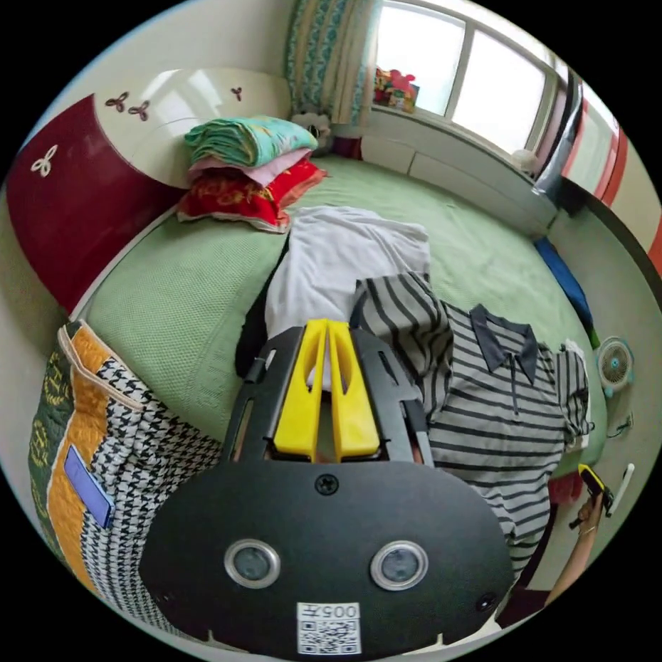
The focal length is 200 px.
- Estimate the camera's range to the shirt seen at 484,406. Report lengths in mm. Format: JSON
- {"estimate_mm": 300}
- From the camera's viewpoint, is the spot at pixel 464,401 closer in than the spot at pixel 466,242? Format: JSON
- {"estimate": true}
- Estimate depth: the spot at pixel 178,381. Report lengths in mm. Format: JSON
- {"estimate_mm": 253}
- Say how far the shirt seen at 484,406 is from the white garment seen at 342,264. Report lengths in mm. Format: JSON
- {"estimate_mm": 367}
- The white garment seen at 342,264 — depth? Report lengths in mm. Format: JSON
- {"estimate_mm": 276}
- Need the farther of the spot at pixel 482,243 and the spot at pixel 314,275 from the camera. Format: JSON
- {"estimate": "spot at pixel 482,243"}
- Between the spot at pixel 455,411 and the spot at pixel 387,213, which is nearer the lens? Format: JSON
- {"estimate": "spot at pixel 455,411"}
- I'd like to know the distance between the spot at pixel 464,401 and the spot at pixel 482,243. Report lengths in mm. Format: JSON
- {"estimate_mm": 716}
